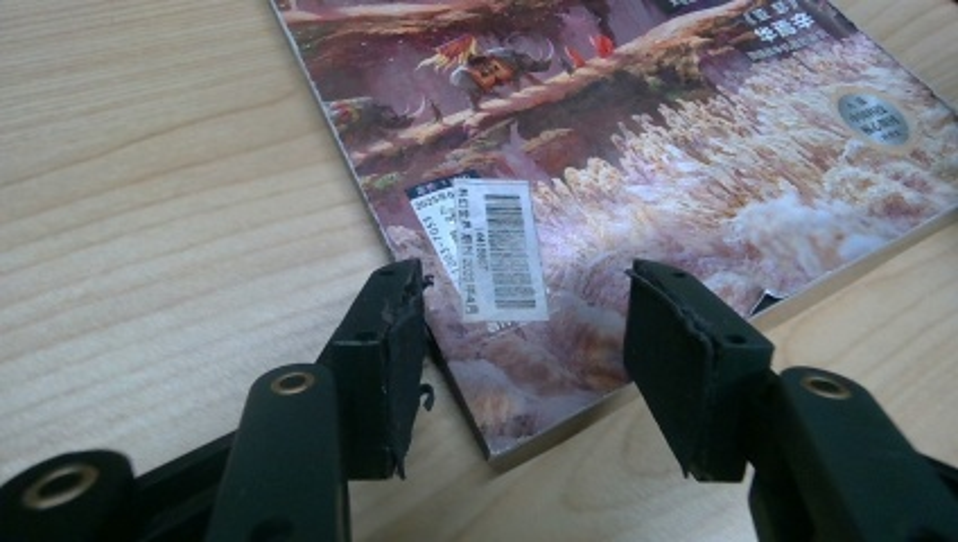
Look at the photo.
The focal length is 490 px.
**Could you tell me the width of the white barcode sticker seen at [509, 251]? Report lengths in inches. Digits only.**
0.7

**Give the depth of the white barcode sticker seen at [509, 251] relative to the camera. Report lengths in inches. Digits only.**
4.3

